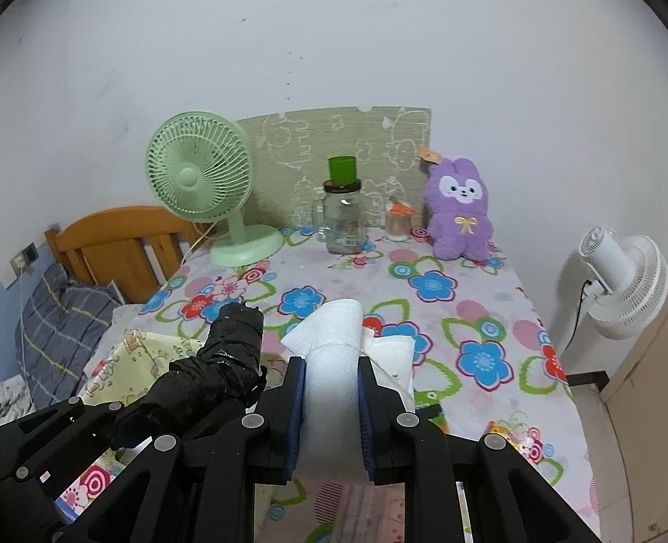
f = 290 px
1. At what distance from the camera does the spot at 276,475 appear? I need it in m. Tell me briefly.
The spot at 276,475 sits about 0.061 meters away.
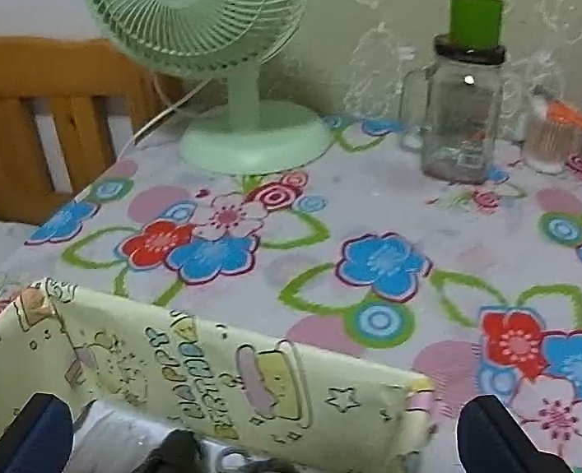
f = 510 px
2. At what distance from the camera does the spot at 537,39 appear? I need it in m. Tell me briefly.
The spot at 537,39 sits about 0.514 meters away.
